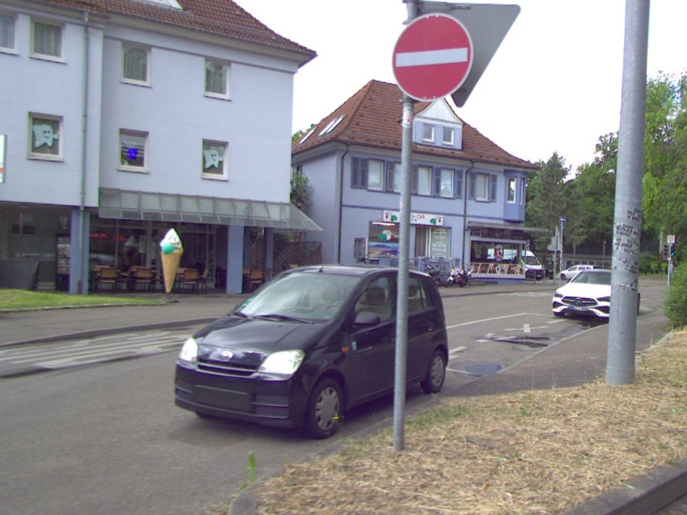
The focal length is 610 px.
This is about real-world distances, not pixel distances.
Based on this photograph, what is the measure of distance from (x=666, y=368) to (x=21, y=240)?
21074mm

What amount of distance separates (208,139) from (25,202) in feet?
20.5

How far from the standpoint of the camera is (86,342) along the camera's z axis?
436 inches

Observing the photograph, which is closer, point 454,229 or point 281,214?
point 281,214

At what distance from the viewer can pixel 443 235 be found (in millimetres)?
36159

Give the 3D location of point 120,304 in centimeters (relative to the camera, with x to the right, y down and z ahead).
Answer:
(-571, 116, 1622)

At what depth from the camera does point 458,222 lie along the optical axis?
3609cm

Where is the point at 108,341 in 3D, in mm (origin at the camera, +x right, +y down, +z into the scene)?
(-4163, 1449, 11234)

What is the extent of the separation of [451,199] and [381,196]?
15.4ft

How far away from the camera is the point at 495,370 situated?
8273 mm

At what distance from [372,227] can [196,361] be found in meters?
32.7

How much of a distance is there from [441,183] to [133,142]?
17358 millimetres

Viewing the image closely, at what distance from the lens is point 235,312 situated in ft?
20.1

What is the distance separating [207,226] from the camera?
25.8 meters

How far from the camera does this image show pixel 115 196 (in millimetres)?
21225

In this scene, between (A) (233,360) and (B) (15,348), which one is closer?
(A) (233,360)

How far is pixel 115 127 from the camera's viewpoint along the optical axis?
838 inches

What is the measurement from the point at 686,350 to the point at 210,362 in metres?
7.42

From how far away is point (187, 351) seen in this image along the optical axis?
18.6 ft

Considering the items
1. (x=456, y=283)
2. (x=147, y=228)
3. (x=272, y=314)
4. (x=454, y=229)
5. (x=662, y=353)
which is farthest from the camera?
(x=454, y=229)

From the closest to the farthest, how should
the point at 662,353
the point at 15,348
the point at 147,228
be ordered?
the point at 662,353
the point at 15,348
the point at 147,228

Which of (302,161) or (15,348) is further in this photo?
(302,161)

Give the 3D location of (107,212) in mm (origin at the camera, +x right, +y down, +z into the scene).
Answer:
(-7536, -1372, 20324)
